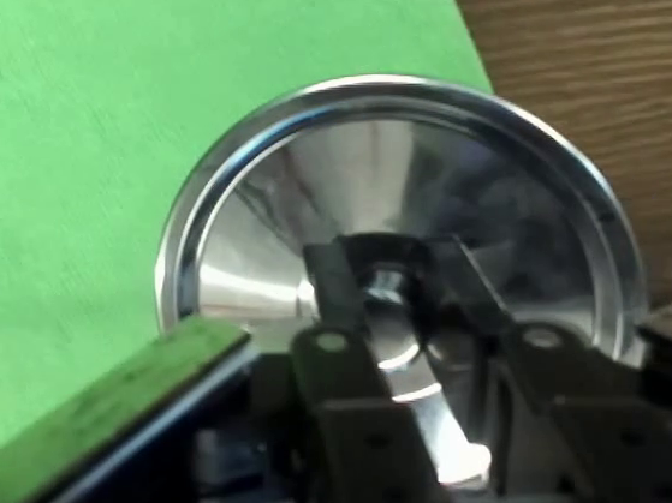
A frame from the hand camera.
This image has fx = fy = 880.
1. Would you say the spot at (529, 439) lies more than 4.7 centimetres from where the camera is? Yes or no?
yes
2. Who's farther from the camera here, the spot at (126, 139) or the silver lid near (374, 167)?
the spot at (126, 139)
3. What is the depth value of the spot at (410, 327), in centimetres? Round it. Write numbers in words.
seventeen centimetres
4. Depth-wise, which is further back, the spot at (254, 427) or the spot at (476, 313)?
the spot at (476, 313)
5. what is distance between the silver lid near (374, 167) and the spot at (410, 327)
Use centimetres. Round it. Write numbers in words.
three centimetres
